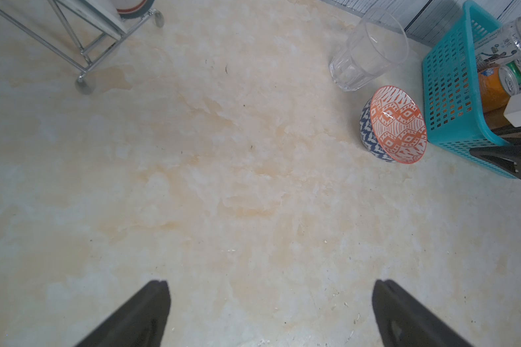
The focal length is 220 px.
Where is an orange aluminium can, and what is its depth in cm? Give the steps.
Position in the image: (498, 79)
Edge pixels: (496, 66), (502, 106)
Size in pixels = sqrt((502 - 496)**2 + (106 - 66)**2) = 40 px
True size ~ 6.6 cm
Depth = focal length * true size / size in pixels = 220 * 6.6 / 40 = 36.3 cm
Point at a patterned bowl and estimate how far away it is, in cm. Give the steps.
Position in the image: (392, 120)
Edge pixels: (390, 162), (397, 88)
Size in pixels = sqrt((397 - 390)**2 + (162 - 88)**2) = 74 px
True size ~ 10.9 cm
Depth = focal length * true size / size in pixels = 220 * 10.9 / 74 = 32.4 cm
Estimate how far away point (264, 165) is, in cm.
29.4
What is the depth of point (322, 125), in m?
0.343
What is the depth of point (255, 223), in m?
0.272
